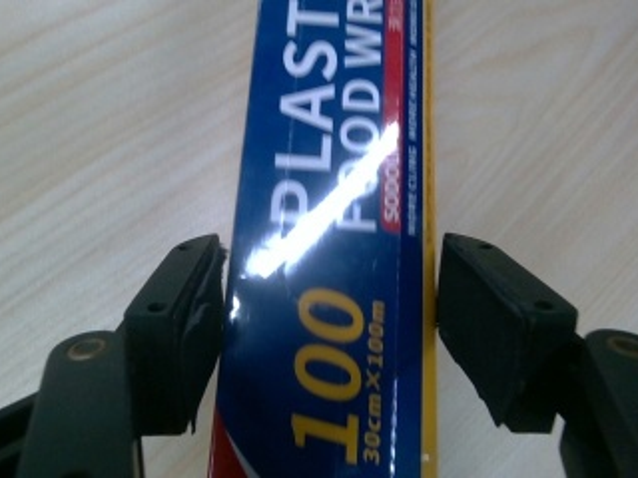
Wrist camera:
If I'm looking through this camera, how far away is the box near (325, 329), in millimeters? 84 millimeters
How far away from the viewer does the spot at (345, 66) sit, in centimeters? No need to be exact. 10 centimeters
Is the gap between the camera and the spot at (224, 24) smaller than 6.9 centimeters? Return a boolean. False
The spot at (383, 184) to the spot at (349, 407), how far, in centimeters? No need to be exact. 5 centimeters
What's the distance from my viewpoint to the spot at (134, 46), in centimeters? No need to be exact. 16 centimeters
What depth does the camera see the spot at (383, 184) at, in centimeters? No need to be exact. 9 centimeters
